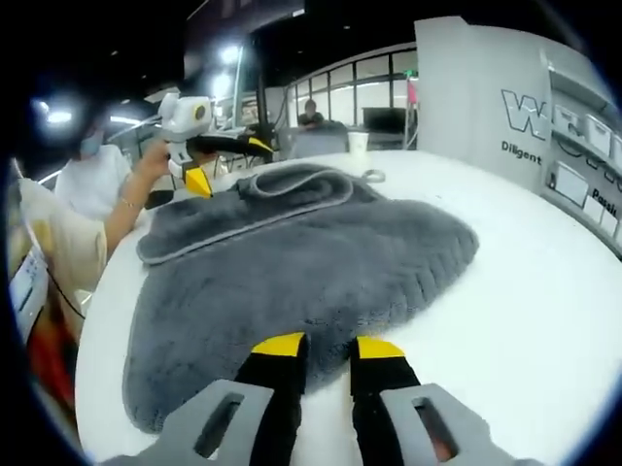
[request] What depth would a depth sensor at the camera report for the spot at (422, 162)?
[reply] 63.1 centimeters.
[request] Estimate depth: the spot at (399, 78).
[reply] 253.6 centimeters.
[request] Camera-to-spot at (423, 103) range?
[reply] 189.9 centimeters.
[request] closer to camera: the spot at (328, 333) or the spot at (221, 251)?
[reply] The spot at (328, 333).
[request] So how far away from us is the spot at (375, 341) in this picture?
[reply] 9.8 centimeters.
